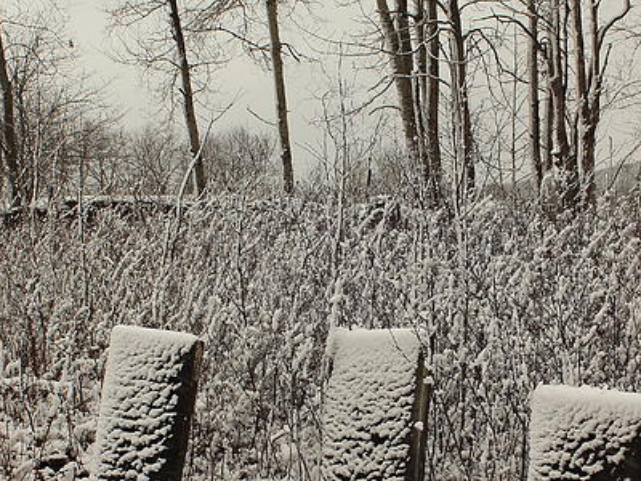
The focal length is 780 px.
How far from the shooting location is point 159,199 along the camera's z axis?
26.9ft

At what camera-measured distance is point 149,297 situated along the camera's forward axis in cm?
461

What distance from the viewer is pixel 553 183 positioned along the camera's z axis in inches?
244

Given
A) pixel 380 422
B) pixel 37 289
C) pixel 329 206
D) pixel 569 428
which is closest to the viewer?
pixel 569 428

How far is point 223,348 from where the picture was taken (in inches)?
161

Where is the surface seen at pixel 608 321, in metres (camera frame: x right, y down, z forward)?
(1.22, 0.34, 3.25)

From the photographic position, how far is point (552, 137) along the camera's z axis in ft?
29.3

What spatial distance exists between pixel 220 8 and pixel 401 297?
9671 mm

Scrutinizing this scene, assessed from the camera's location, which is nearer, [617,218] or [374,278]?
[374,278]

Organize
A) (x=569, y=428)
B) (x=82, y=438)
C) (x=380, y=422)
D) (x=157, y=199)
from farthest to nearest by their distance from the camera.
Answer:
(x=157, y=199) → (x=82, y=438) → (x=380, y=422) → (x=569, y=428)

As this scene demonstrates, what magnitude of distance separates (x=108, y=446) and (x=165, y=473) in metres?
0.25

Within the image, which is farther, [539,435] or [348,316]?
[348,316]

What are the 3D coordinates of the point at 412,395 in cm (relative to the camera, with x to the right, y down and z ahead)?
(30, 51, 252)

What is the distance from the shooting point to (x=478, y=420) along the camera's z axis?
3.28 meters

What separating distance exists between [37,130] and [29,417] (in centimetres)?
1235

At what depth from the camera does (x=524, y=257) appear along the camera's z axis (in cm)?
474

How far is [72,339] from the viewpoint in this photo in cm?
428

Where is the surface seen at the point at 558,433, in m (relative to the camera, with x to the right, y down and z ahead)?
(0.68, 0.55, 2.15)

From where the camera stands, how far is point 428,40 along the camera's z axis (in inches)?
356

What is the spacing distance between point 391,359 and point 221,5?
34.9ft

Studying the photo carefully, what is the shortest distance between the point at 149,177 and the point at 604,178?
932 inches

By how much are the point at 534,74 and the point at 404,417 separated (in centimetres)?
701

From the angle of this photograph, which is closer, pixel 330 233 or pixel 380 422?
pixel 380 422
